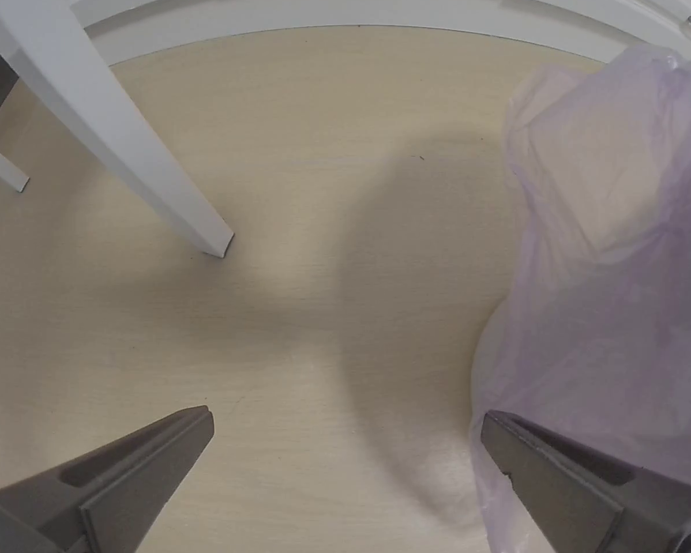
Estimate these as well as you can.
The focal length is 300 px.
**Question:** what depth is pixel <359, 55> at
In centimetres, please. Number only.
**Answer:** 33.5

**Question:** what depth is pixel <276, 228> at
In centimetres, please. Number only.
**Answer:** 26.0

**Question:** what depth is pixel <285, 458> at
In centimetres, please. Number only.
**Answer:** 20.6

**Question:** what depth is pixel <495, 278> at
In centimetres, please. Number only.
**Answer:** 24.5

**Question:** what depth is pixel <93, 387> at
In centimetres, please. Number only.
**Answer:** 21.7

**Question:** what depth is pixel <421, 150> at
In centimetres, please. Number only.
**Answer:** 28.6

